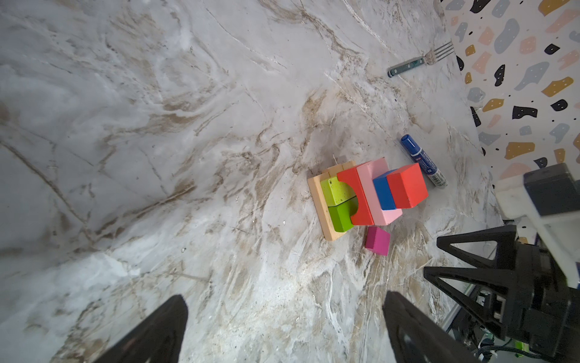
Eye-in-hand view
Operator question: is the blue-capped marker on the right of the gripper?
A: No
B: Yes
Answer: B
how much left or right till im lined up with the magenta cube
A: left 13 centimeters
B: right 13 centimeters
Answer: B
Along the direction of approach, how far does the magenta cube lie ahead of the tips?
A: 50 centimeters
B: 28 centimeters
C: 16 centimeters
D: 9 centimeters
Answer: C
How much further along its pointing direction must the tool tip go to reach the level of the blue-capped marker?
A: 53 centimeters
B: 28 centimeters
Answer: B
